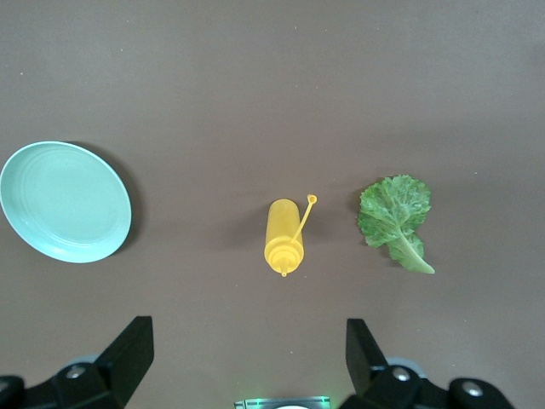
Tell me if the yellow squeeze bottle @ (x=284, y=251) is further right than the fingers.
Yes
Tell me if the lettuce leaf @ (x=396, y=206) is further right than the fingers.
Yes
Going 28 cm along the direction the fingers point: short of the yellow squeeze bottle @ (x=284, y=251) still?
No
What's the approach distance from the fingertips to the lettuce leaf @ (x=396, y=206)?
33.5 cm
